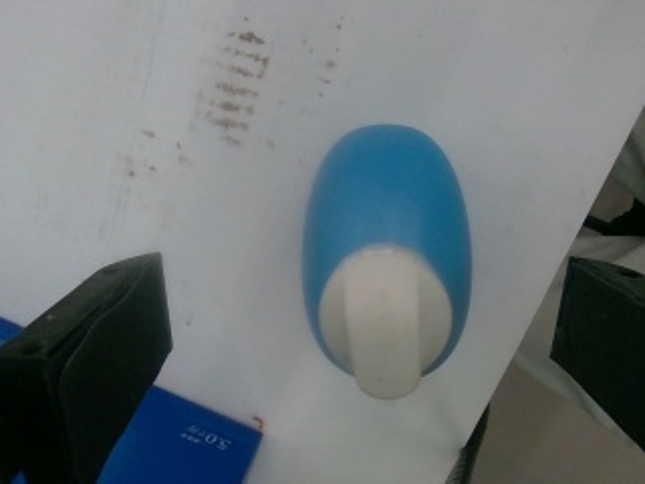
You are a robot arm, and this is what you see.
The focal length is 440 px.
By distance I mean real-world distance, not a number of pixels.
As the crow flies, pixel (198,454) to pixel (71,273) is 166 mm.
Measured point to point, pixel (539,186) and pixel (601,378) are 215 mm apart.
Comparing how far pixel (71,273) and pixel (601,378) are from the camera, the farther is pixel (71,273).
